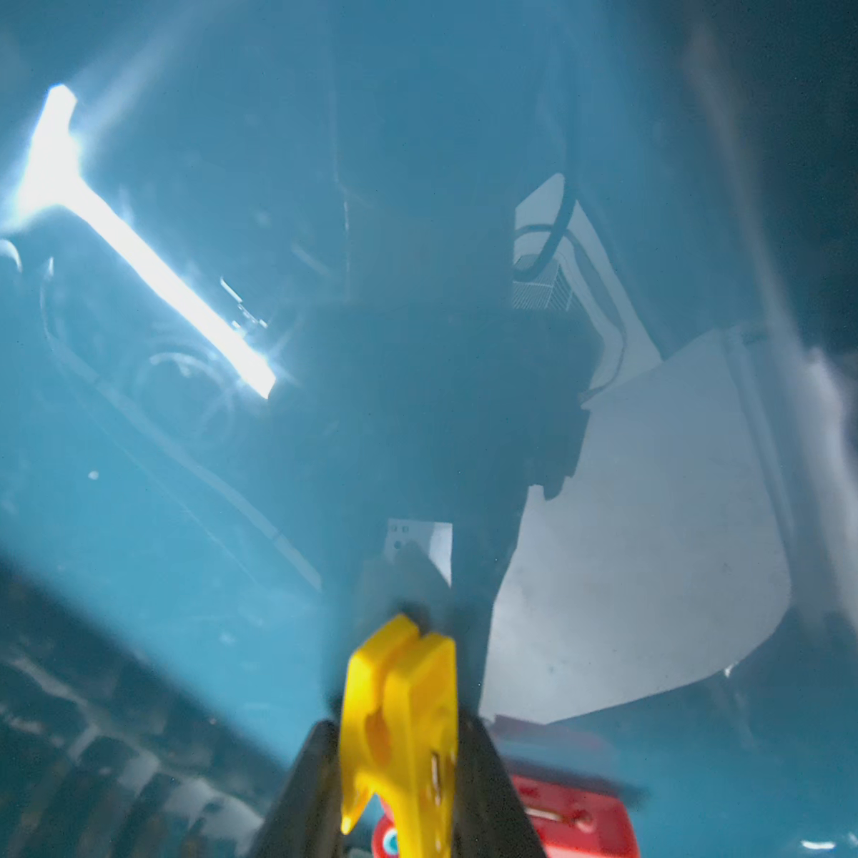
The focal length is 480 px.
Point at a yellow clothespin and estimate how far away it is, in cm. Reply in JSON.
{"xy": [396, 743], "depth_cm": 7.7}
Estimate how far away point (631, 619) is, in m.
0.079
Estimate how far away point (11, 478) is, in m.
0.071
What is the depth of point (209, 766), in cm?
11.2
